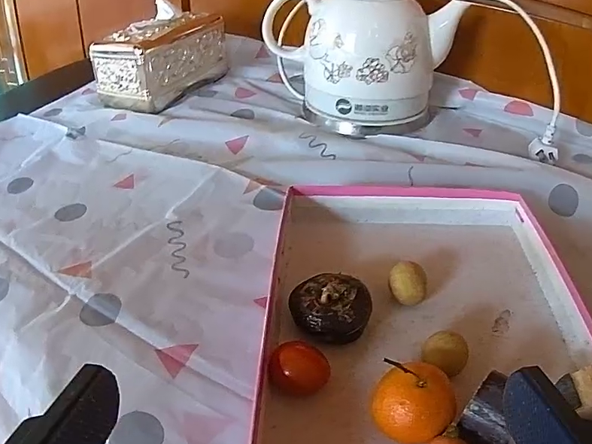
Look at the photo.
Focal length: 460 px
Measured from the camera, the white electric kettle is 441 mm away.
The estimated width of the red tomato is 31 mm.
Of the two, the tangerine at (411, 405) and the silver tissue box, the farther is the silver tissue box.
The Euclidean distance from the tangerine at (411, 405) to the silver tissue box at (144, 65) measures 496 mm.
